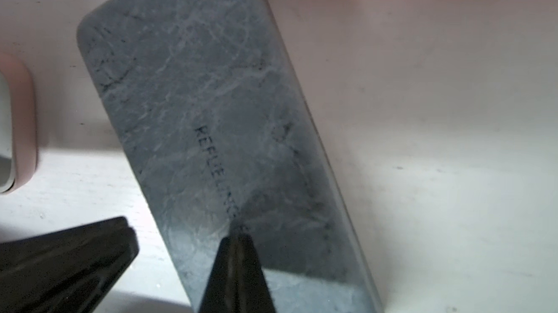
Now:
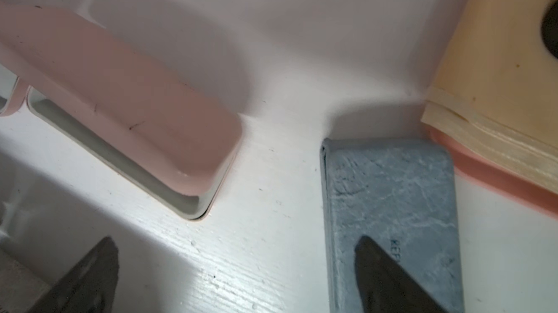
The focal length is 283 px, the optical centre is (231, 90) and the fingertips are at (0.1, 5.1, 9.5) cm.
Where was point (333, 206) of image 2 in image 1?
[109, 110]
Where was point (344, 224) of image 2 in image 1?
[128, 132]
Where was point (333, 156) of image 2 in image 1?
[81, 34]
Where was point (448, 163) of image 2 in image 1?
out of view
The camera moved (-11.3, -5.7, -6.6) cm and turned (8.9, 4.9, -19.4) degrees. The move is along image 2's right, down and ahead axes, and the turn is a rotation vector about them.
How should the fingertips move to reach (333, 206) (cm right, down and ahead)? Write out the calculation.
In image 1: (109, 110)
Lens distortion: small
Without the rotation = (109, 110) rotated by (-8.9, -4.9, 19.4) degrees = (71, 107)
Parallax in x = 71 - 333 = -262 px
Pixels from centre = 71 - 231 = -160 px
Depth = (focal length * move right - pixels from centre * move ahead) / parallax = (283 * (-11.3) - (-160) * (-6.6)) / (-262) = (-3197.9 - 1056) / (-262) = -4253.9 / (-262) = 16.2 cm
Right of the camera ~ 5.9 cm
Down from the camera ~ 6.2 cm
From the fingertips = (right, down, depth) - fingertips = (5.9, 6.2, 16.2) - (0.1, 5.1, 9.5) = (5.8, 1.1, 6.7) cm
Would closing now pinch that exact spot? no
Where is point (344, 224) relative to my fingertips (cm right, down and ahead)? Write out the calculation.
In image 1: (128, 132)
Lens distortion: small
Without the rotation = (128, 132) rotated by (-8.9, -4.9, 19.4) degrees = (80, 136)
Parallax in x = 80 - 344 = -264 px
Pixels from centre = 80 - 231 = -151 px
Depth = (focal length * move right - pixels from centre * move ahead) / parallax = (283 * (-11.3) - (-151) * (-6.6)) / (-264) = (-3197.9 - 996.6) / (-264) = -4194.5 / (-264) = 15.9 cm
Right of the camera ~ 6.4 cm
Down from the camera ~ 7.0 cm
From the fingertips = (right, down, depth) - fingertips = (6.4, 7.0, 15.9) - (0.1, 5.1, 9.5) = (6.3, 1.9, 6.4) cm
Would closing now pinch that exact spot? no
